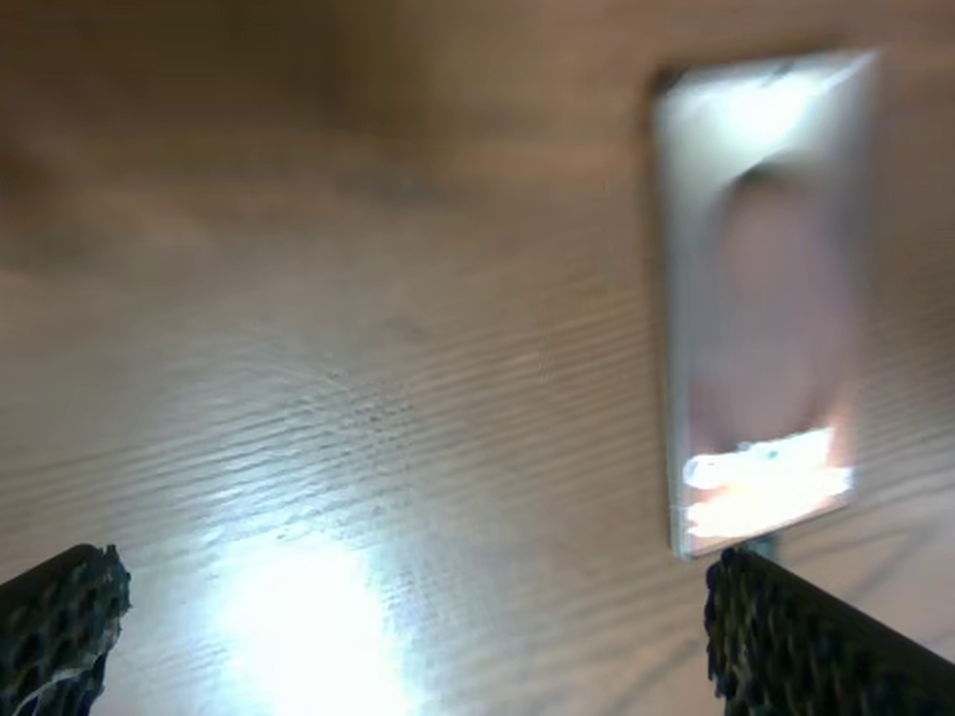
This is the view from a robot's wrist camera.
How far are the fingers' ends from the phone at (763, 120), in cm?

~19.1cm

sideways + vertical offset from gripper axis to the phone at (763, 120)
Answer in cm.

right by 11.1cm and up by 5.0cm

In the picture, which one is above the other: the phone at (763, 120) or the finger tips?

the phone at (763, 120)

